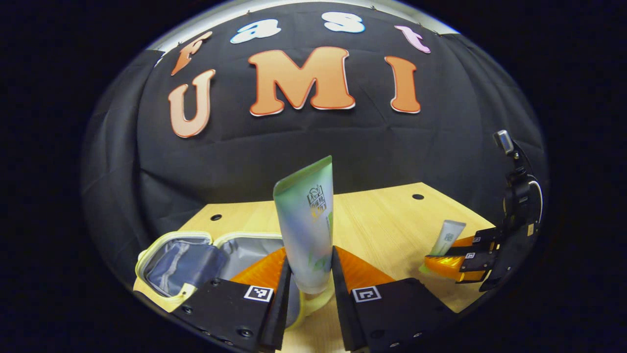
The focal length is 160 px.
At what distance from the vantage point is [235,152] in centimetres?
55.9

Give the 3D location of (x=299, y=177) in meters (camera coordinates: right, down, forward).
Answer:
(-0.007, -0.002, 0.085)

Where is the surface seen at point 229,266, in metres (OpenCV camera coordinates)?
(-0.212, 0.250, 0.301)

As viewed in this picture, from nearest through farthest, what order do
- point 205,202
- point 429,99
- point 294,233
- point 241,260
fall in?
point 294,233, point 241,260, point 429,99, point 205,202

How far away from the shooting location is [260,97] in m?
0.465

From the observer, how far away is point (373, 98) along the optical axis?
1.610 feet

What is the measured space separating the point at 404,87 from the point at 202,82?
0.836 m

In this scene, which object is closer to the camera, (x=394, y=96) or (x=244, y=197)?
(x=394, y=96)

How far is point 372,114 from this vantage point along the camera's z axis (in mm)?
524

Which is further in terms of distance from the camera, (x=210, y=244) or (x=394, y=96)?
(x=394, y=96)

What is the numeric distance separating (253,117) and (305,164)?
28.7 centimetres

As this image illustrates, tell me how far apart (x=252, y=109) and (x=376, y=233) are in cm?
63.1

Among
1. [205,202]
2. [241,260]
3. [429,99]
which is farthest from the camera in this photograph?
[205,202]

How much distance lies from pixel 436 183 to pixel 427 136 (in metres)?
0.258

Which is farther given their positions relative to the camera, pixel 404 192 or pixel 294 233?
pixel 404 192

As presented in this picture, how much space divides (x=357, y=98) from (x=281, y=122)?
0.985 ft

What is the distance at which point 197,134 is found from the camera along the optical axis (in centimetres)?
50.1

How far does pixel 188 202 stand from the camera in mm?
653

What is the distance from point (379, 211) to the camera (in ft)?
1.748

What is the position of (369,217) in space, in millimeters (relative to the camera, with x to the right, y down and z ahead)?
(194, 149, 504)

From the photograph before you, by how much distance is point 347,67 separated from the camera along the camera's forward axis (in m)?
0.428

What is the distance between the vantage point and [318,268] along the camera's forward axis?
0.107 metres

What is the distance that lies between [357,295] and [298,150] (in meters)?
0.561
